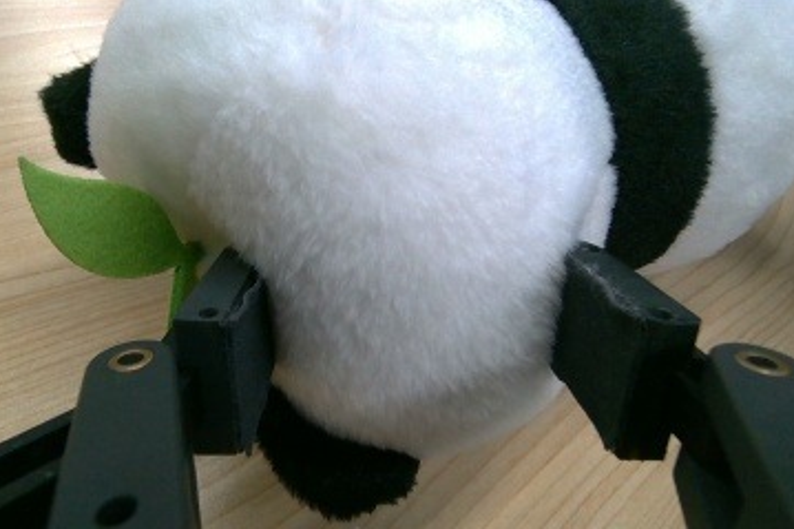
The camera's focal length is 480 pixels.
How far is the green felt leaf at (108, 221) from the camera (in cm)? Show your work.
Real size ≈ 2.0 cm
Opposite edges: (79, 266), (131, 189)
Size in pixels = √((131 - 79)² + (266 - 189)²) = 93 px
Distance from the camera = focal length · real size / size in pixels = 480 · 2.0 / 93 = 10.3 cm
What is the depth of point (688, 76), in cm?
11.0
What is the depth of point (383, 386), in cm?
9.6
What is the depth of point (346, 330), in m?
0.098
